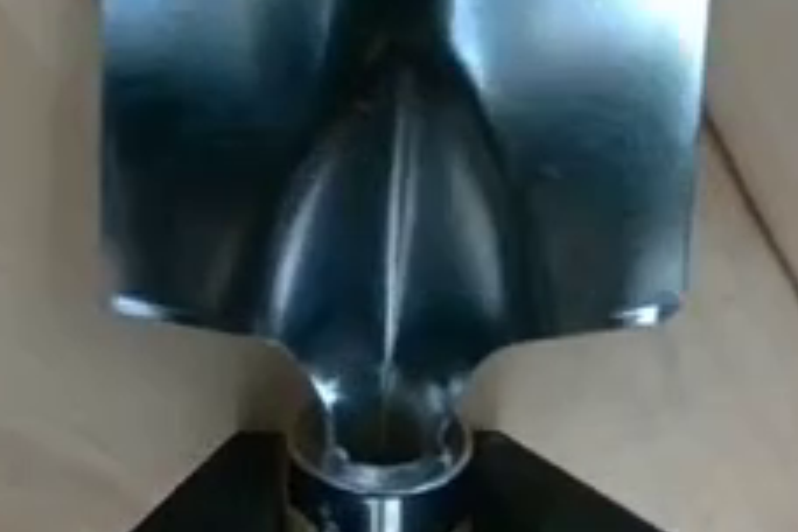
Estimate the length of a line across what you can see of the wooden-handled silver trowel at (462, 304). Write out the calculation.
Physical size: about 4.2 cm
Endpoints: (117, 304), (677, 304)
Size in pixels = 677 - 117 = 560 px
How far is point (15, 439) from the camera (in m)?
0.101
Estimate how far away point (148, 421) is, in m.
0.100
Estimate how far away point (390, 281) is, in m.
0.081
